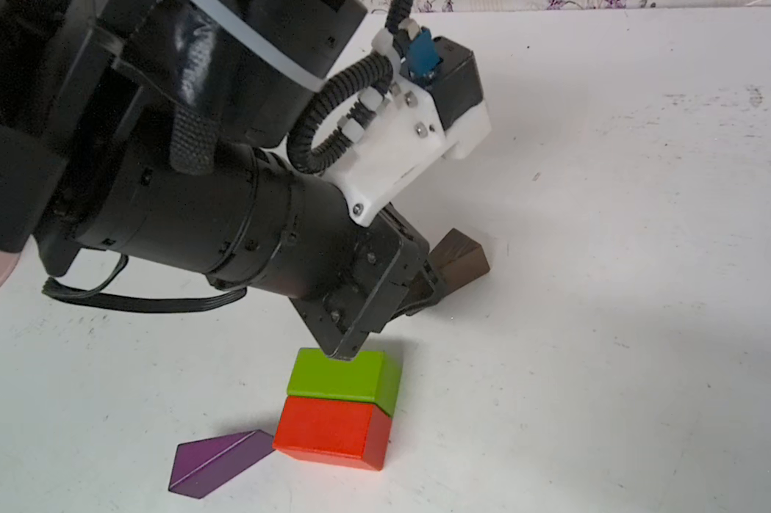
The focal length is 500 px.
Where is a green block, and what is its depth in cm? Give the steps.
Pixel: (323, 378)
Opposite edges: (295, 365), (398, 387)
Apparent span = sqrt((398 - 295)^2 + (387 - 365)^2) = 105 px
Physical span ≈ 6.6 cm
Distance = focal length * physical span / apparent span = 500 * 6.6 / 105 = 31.4 cm
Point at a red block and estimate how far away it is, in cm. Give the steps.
Pixel: (337, 433)
Opposite edges: (279, 422), (388, 439)
Apparent span = sqrt((388 - 279)^2 + (439 - 422)^2) = 110 px
Physical span ≈ 6.4 cm
Distance = focal length * physical span / apparent span = 500 * 6.4 / 110 = 29.1 cm
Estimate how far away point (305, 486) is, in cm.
30.0
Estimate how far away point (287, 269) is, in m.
0.228
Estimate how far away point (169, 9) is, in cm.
15.2
